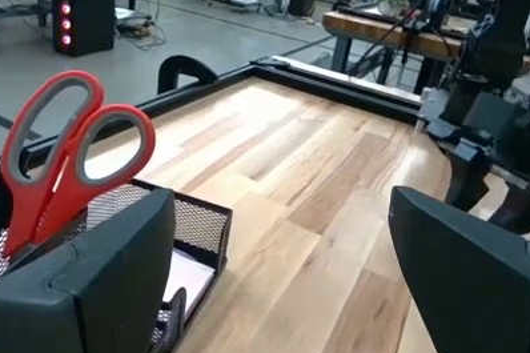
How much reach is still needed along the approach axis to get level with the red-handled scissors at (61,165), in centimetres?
11.1 centimeters
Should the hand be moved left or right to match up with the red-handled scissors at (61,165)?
left
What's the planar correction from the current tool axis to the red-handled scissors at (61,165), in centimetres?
left 11.0 centimeters, down 3.8 centimeters
